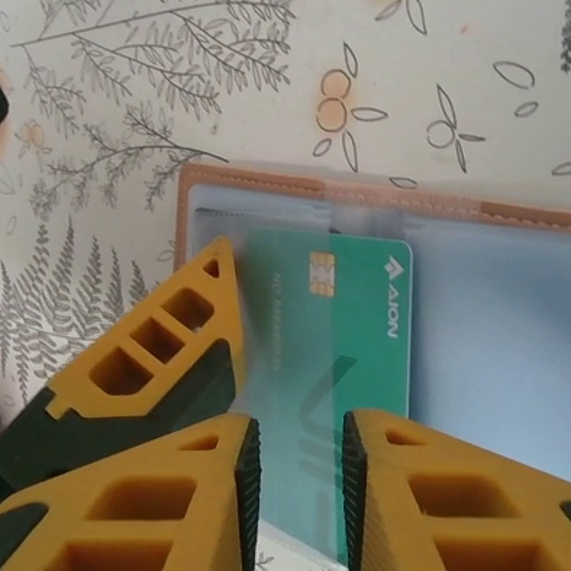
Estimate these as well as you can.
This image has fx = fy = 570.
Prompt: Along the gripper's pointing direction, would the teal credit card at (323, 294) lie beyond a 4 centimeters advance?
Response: Yes.

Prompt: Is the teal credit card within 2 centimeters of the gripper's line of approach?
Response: Yes.

